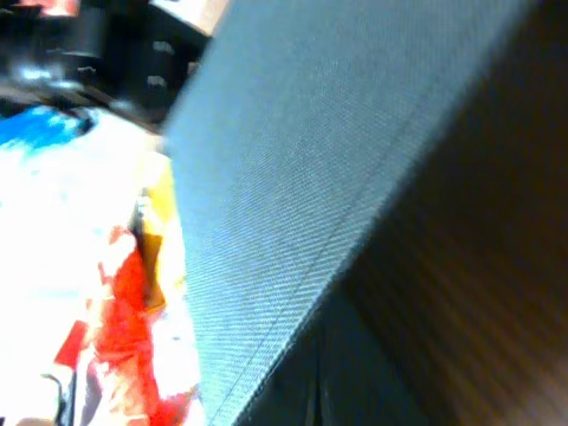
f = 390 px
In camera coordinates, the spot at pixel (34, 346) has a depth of 152.9 centimeters.
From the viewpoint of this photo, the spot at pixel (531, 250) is 12.0 centimeters away.
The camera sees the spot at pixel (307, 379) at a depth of 6.6 centimeters.
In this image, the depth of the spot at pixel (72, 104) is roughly 25.8 centimeters.
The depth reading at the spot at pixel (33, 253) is 131.3 centimeters.
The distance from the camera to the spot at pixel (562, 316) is 10.7 centimeters.
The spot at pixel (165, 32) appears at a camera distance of 22.9 centimeters.
